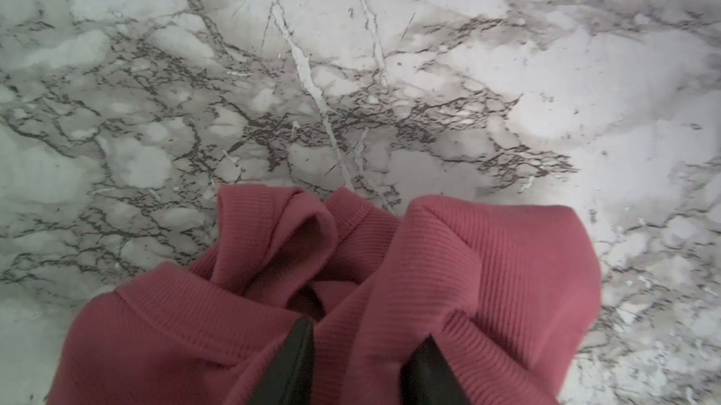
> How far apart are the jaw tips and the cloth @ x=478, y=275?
1.6 inches.
